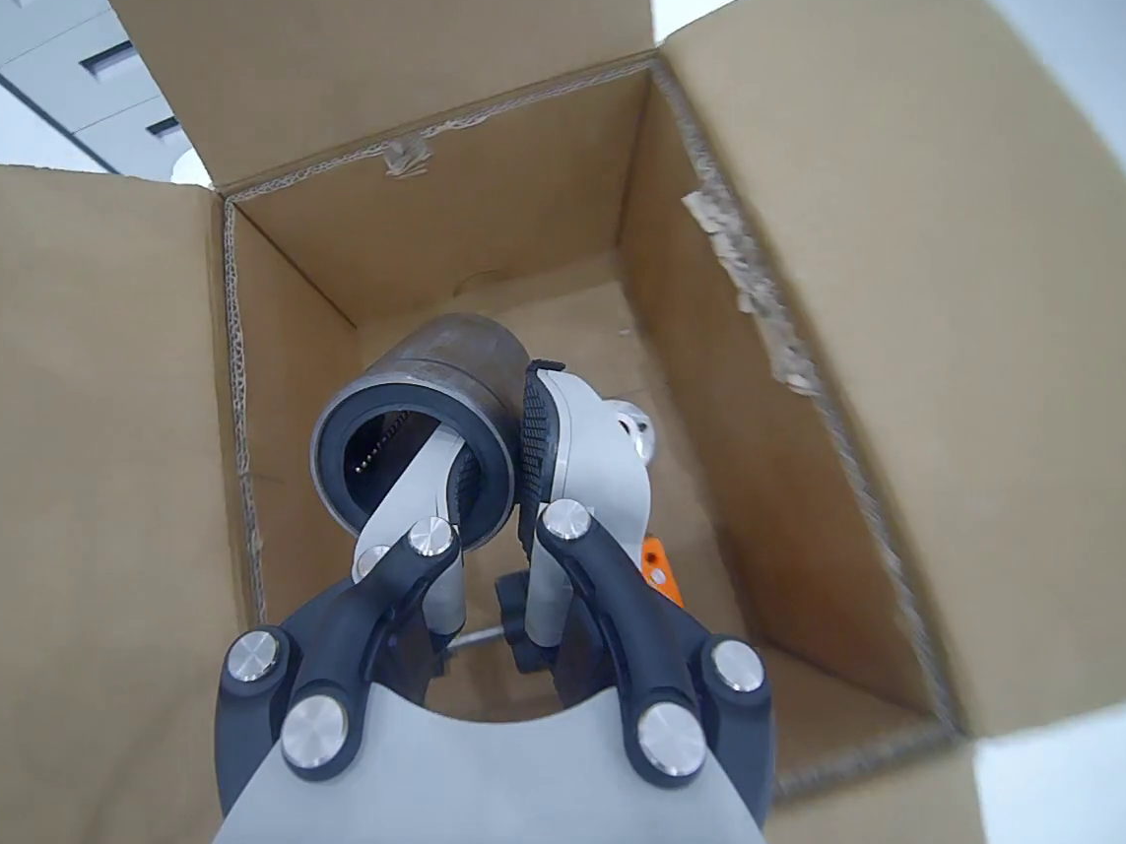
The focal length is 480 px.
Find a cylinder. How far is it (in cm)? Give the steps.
Location: (456, 369)
Edges: (319, 418), (518, 437)
Span in the image = √((518 − 319)² + (437 − 418)²) = 200 px
Real span ≈ 4.9 cm
Depth = focal length × real span / span in the image = 480 × 4.9 / 200 = 11.8 cm
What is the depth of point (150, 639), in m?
0.165
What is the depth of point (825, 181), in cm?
17.5
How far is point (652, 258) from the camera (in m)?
0.299
